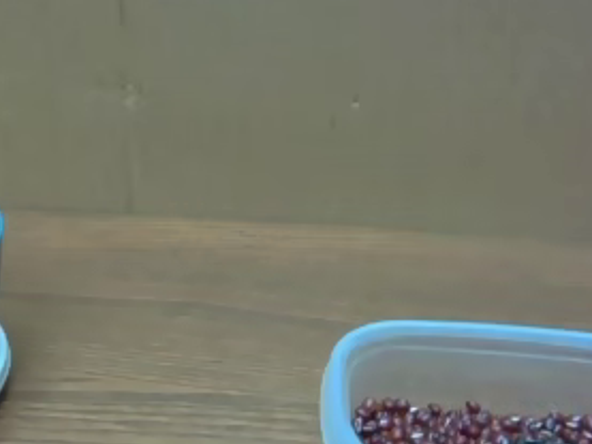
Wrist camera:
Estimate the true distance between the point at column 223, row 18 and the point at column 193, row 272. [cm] 20.7 cm
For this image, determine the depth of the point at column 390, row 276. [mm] 554 mm
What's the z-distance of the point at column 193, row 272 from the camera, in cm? 54.2 cm
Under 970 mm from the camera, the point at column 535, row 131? yep
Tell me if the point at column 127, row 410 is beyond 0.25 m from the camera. yep
